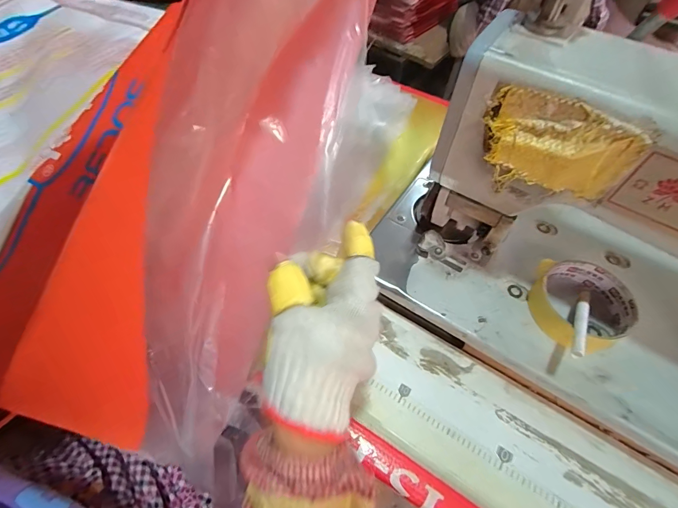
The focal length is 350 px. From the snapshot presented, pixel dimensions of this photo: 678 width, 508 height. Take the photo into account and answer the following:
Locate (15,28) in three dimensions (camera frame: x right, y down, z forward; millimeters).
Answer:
(-574, -401, 625)

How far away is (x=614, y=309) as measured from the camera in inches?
13.19

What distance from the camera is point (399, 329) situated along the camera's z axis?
0.379m

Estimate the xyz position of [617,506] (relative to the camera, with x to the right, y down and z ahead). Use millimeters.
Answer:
(235, 213, 298)

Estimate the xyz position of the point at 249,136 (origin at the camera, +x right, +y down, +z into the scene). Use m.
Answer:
(-0.071, -0.095, 0.283)

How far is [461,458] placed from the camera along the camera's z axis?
0.313m

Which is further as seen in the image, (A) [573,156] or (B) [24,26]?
(B) [24,26]

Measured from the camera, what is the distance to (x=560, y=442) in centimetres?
32.6

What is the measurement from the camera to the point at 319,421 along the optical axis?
196 millimetres

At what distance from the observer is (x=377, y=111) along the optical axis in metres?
0.523

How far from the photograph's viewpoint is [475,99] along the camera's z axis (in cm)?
23.9

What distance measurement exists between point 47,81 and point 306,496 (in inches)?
26.19

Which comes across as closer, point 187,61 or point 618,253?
point 187,61

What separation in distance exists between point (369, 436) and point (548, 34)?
1.105 ft

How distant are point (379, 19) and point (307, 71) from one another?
1.492m

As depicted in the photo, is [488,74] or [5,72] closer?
[488,74]

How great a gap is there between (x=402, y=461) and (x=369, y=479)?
4.83 inches

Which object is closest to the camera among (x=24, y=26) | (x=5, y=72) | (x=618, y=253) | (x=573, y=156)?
(x=573, y=156)

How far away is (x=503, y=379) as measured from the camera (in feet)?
1.161

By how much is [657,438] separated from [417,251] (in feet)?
0.804

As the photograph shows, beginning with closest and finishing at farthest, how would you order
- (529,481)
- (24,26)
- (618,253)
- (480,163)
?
(480,163) → (529,481) → (618,253) → (24,26)

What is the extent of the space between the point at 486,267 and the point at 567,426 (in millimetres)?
166

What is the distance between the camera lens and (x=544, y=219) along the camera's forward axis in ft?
1.320
